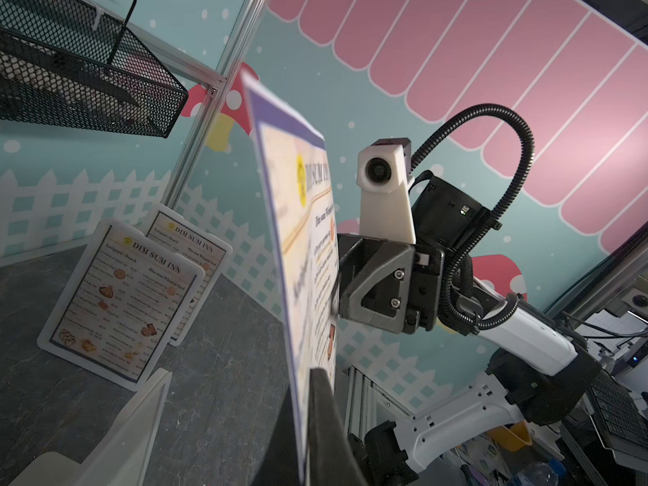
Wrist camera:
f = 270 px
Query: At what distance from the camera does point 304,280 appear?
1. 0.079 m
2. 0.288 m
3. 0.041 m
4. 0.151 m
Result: 1
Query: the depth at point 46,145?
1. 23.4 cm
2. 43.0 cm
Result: 2
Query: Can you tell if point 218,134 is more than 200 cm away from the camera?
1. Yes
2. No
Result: 2
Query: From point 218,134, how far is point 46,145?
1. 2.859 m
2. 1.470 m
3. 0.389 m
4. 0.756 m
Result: 3
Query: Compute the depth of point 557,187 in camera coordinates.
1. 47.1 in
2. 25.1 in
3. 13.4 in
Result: 2
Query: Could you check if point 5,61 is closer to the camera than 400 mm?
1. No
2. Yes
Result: 2
